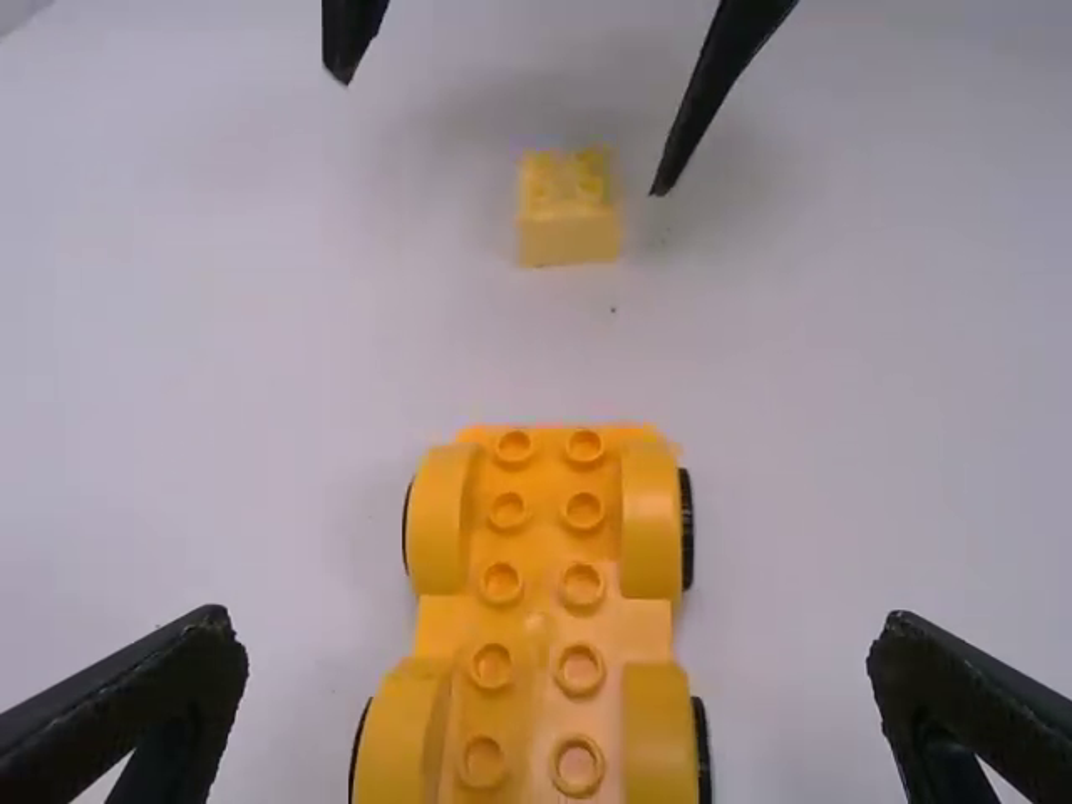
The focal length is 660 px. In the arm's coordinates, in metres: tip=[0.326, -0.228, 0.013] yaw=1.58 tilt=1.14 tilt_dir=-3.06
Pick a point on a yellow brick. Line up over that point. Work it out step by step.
Yellow brick: at (568, 208)
Spot straight below the gripper: (578, 700)
Error right in the image: about 0.001 m
Error up in the image: about 0.145 m
Image right, in the arm's axes = (cos(yaw), sin(yaw)) = (cos(1.58), sin(1.58)) = (-0.009, 1.000)
Image up, in the arm's axes = (-sin(yaw), cos(yaw)) = (-1.000, -0.009)
Move = error right * image right + error up * image up = 0.001 * (-0.009, 1.000) + 0.145 * (-1.000, -0.009) = (-0.145, 0.000) m
Target = tip + move = (0.326, -0.228) + (-0.145, 0.000) = (0.181, -0.228) m
Length of the move = sqrt((-0.145)^2 + 0.000^2) = 0.145 m
Lined up before moving (within 0.02 m)? 0.145 >= 0.02, so no
